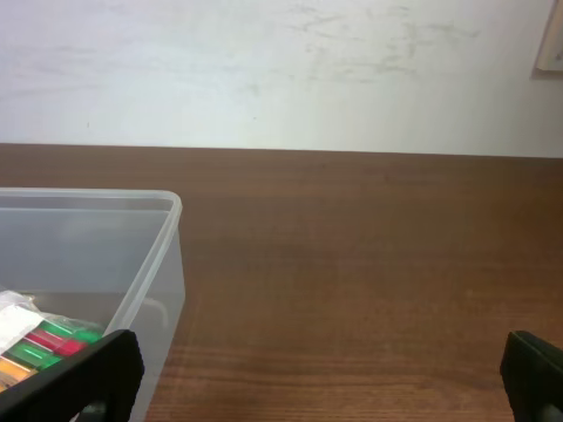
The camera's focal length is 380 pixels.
How far to the left or right of where the gripper is pointing is the container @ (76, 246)?
A: 19.9 cm to the left
B: 19.9 cm to the right
A
how far forward must the claw go to be level with the container
A: 11.0 cm
B: 19.5 cm
B
